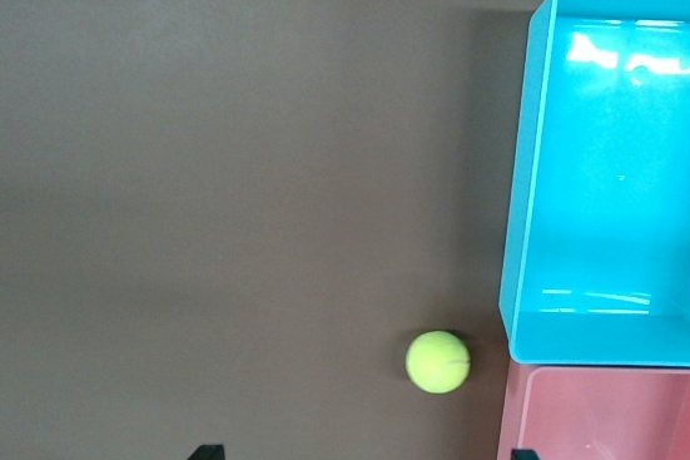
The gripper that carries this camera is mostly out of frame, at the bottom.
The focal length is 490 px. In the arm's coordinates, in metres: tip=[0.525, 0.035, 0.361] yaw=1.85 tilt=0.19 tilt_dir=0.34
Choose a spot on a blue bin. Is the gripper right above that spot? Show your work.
Blue bin: pixel (521, 231)
Spot straight below the gripper: (385, 235)
Error right in the picture: about 0.121 m
Error up in the picture: about 0.019 m
Picture right, in the arm's axes = (cos(yaw), sin(yaw)) = (cos(1.85), sin(1.85)) = (-0.276, 0.961)
Picture up, in the arm's axes = (-sin(yaw), cos(yaw)) = (-0.961, -0.276)
Move = error right * picture right + error up * picture up = 0.121 * (-0.276, 0.961) + 0.019 * (-0.961, -0.276) = (-0.052, 0.111) m
Goal = tip + move = (0.525, 0.035) + (-0.052, 0.111) = (0.473, 0.146) m
Length of the move = sqrt((-0.052)^2 + 0.111^2) = 0.123 m
Lined up (within 0.02 m)? 0.123 >= 0.02, so no
